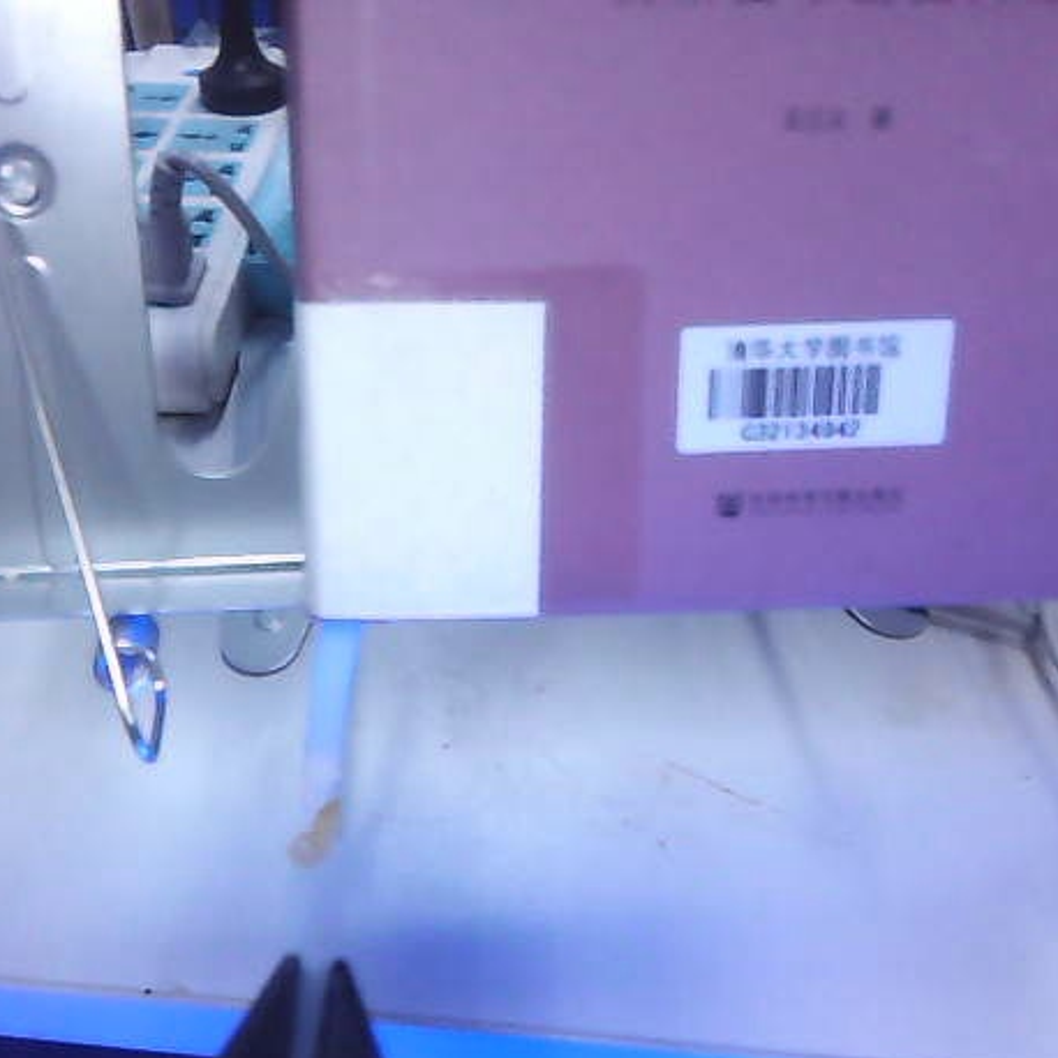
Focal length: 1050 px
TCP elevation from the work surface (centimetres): 10.9
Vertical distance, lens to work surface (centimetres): 20.2
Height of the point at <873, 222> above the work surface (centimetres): 13.5
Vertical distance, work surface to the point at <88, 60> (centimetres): 14.3
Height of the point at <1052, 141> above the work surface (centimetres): 14.3
